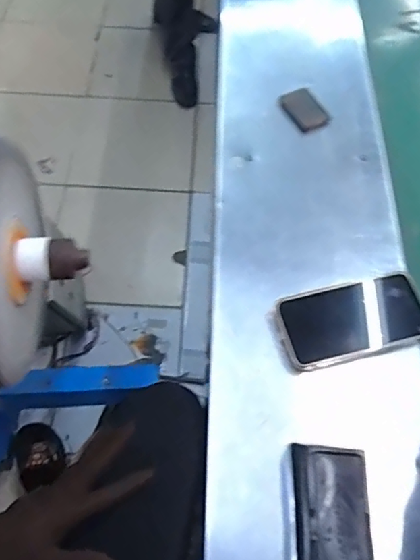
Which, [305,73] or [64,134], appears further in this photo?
[64,134]

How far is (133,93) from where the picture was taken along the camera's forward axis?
175.0 cm

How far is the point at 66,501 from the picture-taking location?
1.505ft

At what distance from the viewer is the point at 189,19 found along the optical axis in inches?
68.23

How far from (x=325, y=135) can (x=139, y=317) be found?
0.808 meters

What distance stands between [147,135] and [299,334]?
51.78 inches

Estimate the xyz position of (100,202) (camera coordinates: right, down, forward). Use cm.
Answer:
(-34.9, -24.9, 155.5)

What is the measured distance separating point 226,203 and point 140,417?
286 mm

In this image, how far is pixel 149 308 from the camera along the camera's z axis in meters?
1.380

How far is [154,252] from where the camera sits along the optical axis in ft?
4.812

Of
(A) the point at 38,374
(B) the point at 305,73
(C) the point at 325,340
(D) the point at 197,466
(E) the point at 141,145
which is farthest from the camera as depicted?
(E) the point at 141,145

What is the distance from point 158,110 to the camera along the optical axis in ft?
5.685

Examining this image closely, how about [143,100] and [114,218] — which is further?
[143,100]

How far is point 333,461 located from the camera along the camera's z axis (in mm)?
468

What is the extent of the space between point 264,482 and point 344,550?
147 mm

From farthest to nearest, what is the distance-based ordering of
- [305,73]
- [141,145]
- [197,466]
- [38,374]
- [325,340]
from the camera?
[141,145] > [38,374] > [305,73] > [325,340] > [197,466]

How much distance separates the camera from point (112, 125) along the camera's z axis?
1.698 m

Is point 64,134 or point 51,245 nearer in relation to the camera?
point 51,245

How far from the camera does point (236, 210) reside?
2.105 feet

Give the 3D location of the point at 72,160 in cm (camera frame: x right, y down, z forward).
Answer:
(-47.1, -40.9, 165.9)

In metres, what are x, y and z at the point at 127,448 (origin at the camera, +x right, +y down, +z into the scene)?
(-0.081, 0.161, 0.489)

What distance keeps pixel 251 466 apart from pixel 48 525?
0.236m

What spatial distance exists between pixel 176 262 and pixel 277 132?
77.8cm
